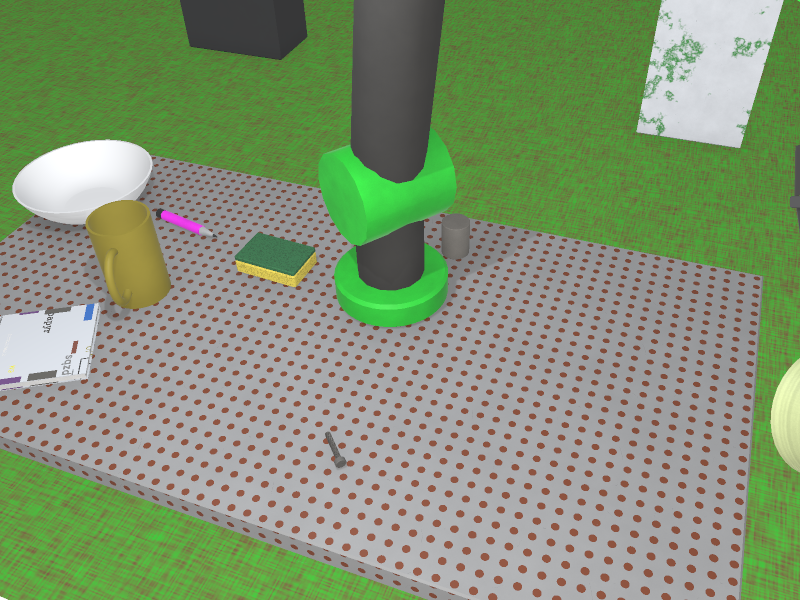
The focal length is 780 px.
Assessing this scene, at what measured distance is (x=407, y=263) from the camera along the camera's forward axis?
884mm

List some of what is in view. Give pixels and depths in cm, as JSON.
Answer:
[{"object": "bolt", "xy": [338, 457], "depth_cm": 75.7}, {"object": "marker", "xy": [183, 222], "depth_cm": 105.8}]

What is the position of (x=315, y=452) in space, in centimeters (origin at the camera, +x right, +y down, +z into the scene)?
(-8.4, 15.2, 77.6)

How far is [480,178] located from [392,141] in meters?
1.602

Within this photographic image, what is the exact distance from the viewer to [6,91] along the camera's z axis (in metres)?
2.862

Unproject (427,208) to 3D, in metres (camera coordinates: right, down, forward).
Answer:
(0.030, -0.099, 0.838)

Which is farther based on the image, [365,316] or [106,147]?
[106,147]

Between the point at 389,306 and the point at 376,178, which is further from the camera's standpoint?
the point at 389,306

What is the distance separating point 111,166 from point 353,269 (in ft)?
1.517

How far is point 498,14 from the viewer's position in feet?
10.685

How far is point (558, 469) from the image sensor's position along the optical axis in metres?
0.752

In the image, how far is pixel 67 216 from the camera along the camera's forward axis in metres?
1.021

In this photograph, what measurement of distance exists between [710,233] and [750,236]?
0.336ft

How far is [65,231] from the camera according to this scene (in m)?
1.071

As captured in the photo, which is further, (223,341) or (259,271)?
(259,271)

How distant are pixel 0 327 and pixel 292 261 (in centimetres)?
35.0

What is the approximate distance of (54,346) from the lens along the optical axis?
2.913ft

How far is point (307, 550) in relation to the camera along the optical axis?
2.337 ft
